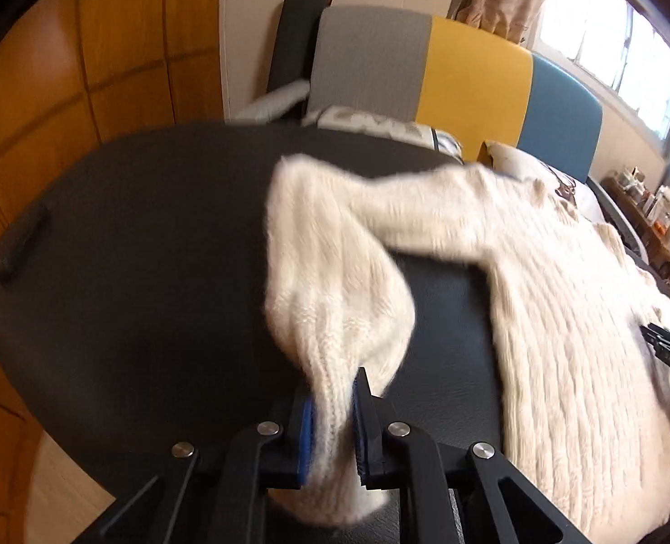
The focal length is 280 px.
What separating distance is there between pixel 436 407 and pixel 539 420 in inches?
3.21

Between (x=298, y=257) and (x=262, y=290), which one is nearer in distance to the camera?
(x=298, y=257)

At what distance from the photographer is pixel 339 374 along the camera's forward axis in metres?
0.109

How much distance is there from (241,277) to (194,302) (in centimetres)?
4.0

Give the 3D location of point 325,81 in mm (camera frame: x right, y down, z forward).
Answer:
(-28, -687, 828)

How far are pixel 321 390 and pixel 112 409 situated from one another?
14.0 centimetres

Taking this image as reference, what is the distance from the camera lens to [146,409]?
122mm

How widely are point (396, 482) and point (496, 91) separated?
42.32 inches

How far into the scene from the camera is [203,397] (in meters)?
0.134

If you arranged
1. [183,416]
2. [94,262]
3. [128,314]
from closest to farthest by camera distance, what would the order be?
[183,416]
[128,314]
[94,262]

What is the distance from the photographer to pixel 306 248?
0.164 m

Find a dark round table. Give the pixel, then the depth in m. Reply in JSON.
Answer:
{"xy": [141, 263], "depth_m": 0.202}

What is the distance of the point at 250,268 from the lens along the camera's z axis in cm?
20.6

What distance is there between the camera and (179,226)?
9.42 inches

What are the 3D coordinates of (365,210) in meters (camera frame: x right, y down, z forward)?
(0.024, -0.049, 0.217)

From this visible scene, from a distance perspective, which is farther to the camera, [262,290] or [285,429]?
[262,290]

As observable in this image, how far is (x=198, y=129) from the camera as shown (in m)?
0.459

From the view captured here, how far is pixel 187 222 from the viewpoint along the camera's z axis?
244mm
